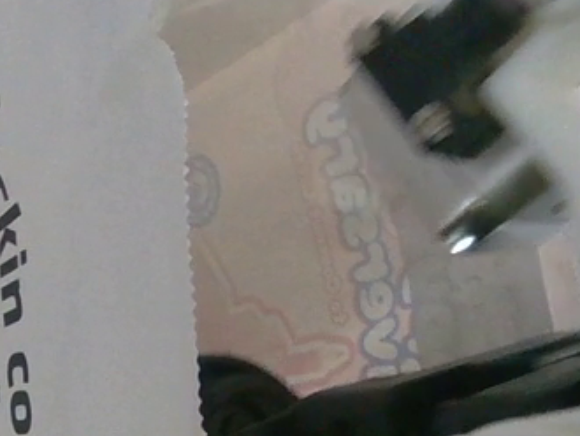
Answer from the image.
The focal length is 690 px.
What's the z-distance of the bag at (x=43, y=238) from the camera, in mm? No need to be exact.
126 mm.
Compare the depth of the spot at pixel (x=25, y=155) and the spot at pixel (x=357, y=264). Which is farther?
The spot at pixel (x=357, y=264).
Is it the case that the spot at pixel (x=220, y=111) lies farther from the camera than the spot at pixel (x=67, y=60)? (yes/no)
Yes.
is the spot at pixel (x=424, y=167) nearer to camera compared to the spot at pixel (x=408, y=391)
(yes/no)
No.
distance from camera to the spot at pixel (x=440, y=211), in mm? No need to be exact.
117 mm.
